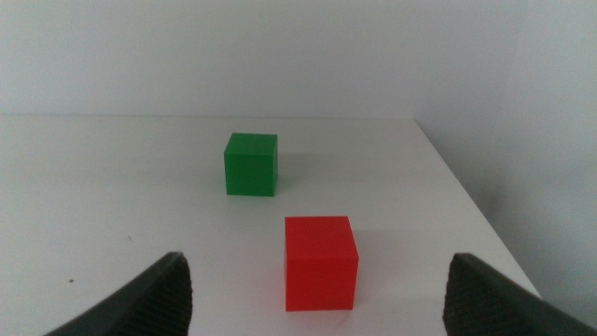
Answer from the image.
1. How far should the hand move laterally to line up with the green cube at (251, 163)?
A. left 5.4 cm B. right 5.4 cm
A. left 5.4 cm
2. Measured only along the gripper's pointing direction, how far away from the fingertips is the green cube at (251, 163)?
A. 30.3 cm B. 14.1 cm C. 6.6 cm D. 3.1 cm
A. 30.3 cm
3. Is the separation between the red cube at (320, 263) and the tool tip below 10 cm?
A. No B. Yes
A. No
